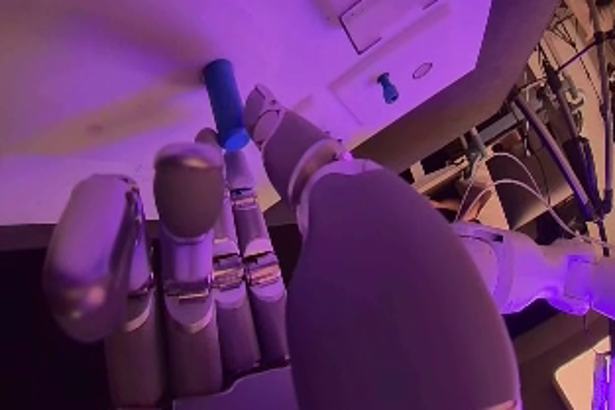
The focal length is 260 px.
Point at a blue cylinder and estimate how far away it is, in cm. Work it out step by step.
Position in the image: (217, 75)
Edges: (215, 62), (237, 147)
Apparent size = √((237 - 215)² + (147 - 62)²) = 88 px
Actual size ≈ 4.3 cm
Distance from the camera = focal length × actual size / apparent size = 260 × 4.3 / 88 = 12.7 cm
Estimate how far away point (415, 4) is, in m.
0.133
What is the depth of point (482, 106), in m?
0.478
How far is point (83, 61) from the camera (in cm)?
9.1
